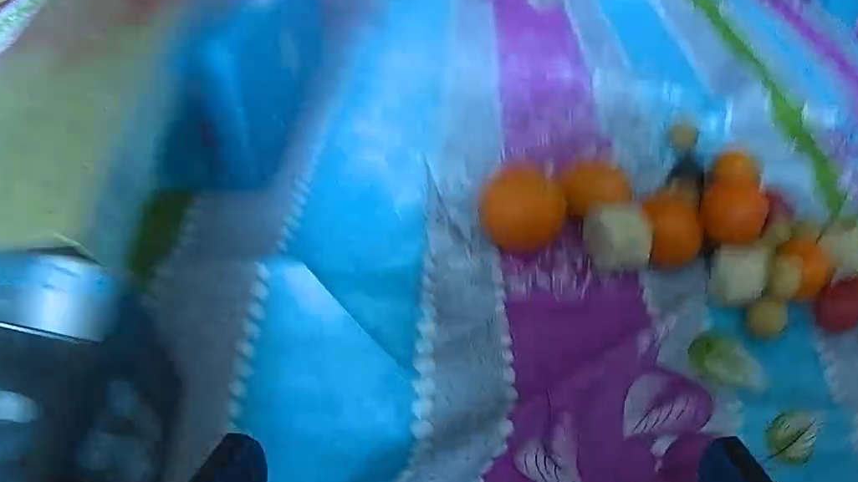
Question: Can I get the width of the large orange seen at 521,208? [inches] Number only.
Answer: 1.7

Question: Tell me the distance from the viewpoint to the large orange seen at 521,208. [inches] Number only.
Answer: 9.2

